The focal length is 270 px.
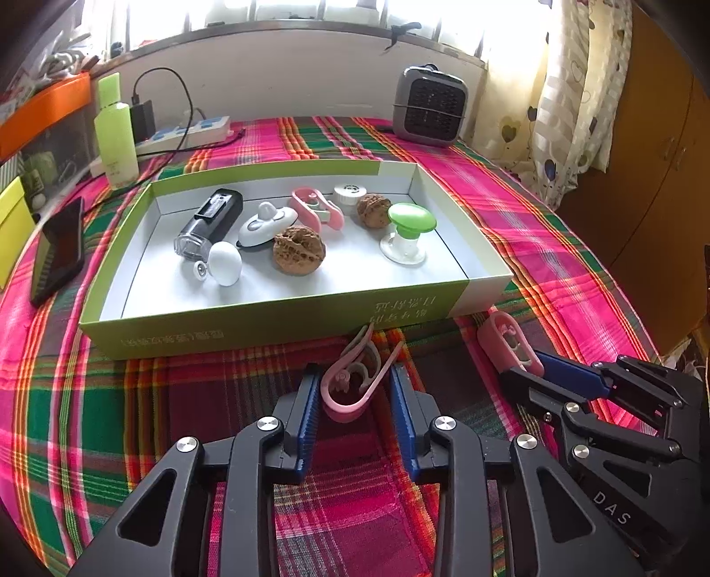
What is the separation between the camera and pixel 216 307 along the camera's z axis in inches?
3.96

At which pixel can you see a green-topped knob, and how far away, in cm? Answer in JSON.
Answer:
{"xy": [410, 221], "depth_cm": 16.5}

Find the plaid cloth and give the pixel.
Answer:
(111,399)

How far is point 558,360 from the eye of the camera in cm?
12.3

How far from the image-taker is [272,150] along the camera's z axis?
29.6 centimetres

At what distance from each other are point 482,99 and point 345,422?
794mm

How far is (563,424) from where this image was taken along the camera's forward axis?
84 millimetres

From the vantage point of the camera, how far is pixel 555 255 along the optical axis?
23.2cm

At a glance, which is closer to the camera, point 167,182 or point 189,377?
point 189,377

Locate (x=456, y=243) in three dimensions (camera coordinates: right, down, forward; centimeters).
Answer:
(7.6, -4.4, 19.2)

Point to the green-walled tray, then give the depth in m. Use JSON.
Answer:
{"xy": [266, 321], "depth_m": 0.116}

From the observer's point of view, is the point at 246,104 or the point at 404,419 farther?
the point at 246,104

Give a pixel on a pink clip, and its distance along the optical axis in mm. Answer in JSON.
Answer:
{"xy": [355, 377], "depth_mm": 129}

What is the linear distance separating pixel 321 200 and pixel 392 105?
1.691ft

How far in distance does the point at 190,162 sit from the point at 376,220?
0.262 meters

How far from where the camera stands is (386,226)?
20.8 centimetres

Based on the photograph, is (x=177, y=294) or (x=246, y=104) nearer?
(x=177, y=294)

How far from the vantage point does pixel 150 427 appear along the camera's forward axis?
0.095 m

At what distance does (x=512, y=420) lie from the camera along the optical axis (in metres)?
0.123

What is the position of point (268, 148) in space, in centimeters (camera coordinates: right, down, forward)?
(-11.2, -19.9, 30.1)

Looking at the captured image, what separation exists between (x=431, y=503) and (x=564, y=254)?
28.5cm

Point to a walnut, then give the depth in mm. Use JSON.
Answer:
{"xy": [297, 252], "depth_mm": 150}
